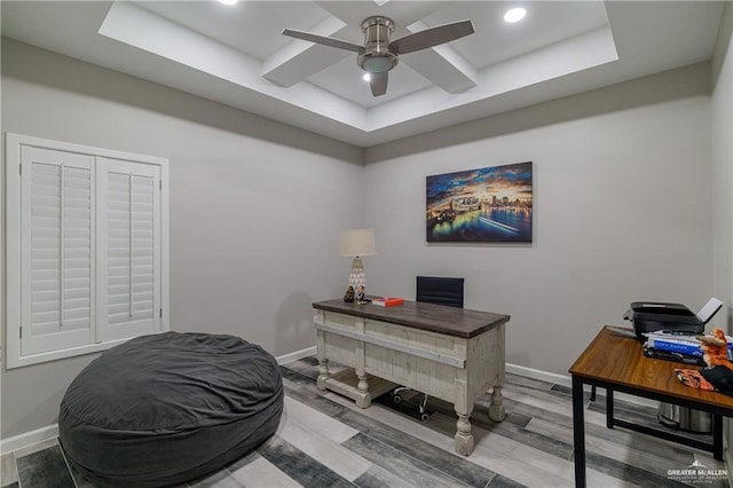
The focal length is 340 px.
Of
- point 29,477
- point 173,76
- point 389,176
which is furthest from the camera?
point 389,176

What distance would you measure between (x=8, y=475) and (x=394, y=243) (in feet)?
12.5

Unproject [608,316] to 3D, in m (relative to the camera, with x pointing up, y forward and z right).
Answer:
(-0.63, 3.00, 2.11)

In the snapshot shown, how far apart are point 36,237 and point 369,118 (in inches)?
132

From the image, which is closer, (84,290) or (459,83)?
(84,290)

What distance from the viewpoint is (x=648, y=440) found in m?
2.29

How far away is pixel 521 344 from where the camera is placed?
137 inches

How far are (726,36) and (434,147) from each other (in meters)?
2.52

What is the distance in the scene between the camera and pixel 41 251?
2.41 metres

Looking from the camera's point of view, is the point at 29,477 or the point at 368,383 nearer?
the point at 29,477

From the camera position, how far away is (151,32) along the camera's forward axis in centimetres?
252

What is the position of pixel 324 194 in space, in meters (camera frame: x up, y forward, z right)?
(0.64, 4.41, -0.54)

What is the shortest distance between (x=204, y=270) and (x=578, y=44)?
376 cm

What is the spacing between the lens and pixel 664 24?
7.07ft

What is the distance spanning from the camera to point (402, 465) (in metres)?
2.08

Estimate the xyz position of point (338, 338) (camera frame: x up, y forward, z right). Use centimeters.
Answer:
(-83, 303, -25)

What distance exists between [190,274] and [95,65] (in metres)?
1.80

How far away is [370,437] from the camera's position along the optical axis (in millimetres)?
2385

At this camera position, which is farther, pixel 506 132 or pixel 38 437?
pixel 506 132

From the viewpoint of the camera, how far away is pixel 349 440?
7.69 ft

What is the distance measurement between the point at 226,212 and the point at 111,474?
7.32 feet

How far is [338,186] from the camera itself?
460 cm

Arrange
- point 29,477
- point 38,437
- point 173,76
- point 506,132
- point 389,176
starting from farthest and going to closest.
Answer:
point 389,176
point 506,132
point 173,76
point 38,437
point 29,477
